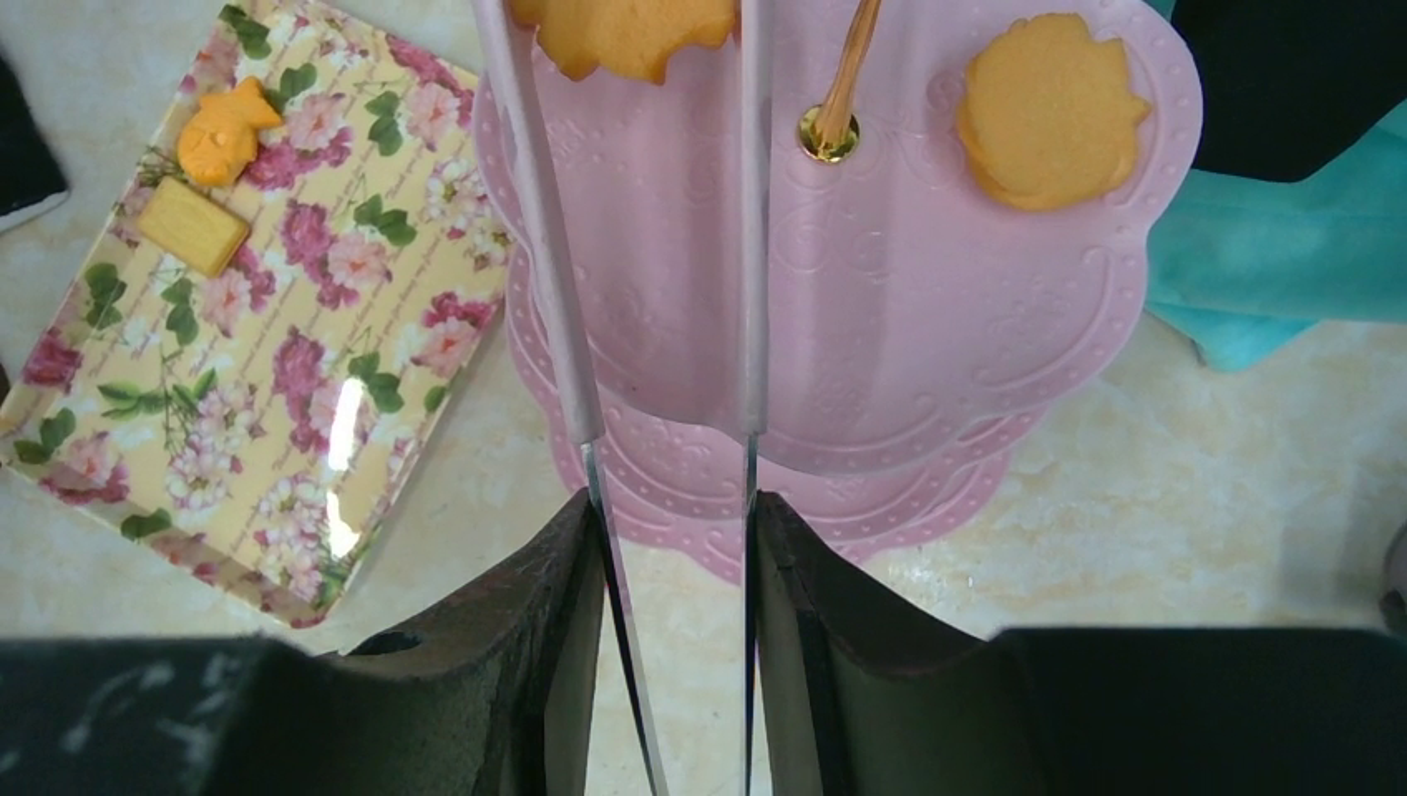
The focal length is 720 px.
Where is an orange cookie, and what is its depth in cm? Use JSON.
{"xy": [1052, 111], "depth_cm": 15.0}
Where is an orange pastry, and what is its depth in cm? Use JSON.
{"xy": [218, 145], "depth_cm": 37.6}
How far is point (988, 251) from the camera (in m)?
0.162
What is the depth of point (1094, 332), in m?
0.154
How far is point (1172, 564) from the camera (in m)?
0.352
